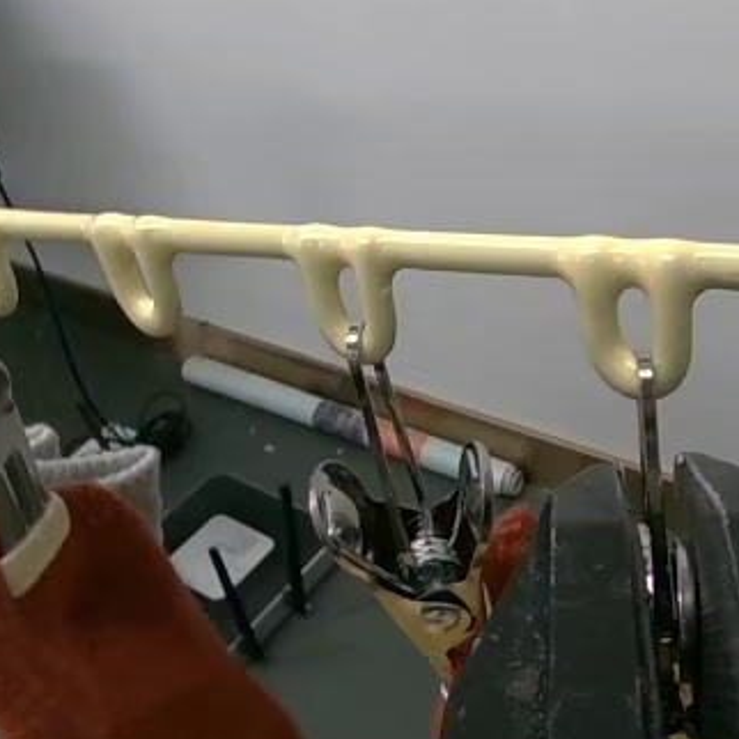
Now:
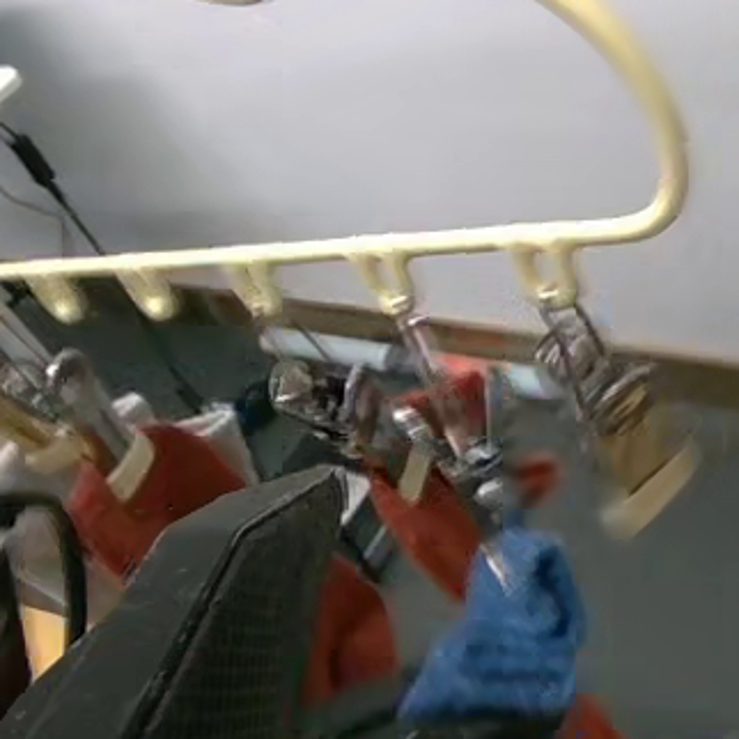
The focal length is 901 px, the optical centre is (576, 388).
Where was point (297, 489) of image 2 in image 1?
on the gripper
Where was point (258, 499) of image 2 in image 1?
on the gripper
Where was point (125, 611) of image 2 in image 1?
on the gripper
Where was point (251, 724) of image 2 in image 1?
on the gripper
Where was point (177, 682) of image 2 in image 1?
on the gripper
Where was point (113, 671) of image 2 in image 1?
on the gripper
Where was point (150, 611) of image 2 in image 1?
on the gripper
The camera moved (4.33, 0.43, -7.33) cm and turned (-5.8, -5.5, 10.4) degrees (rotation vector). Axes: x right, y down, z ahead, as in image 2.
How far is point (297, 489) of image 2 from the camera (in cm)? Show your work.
In image 1: it moves with the camera, so can't triangulate
Depth ≈ 9.5 cm
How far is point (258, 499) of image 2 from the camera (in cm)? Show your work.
In image 1: it moves with the camera, so can't triangulate
Depth ≈ 9.1 cm
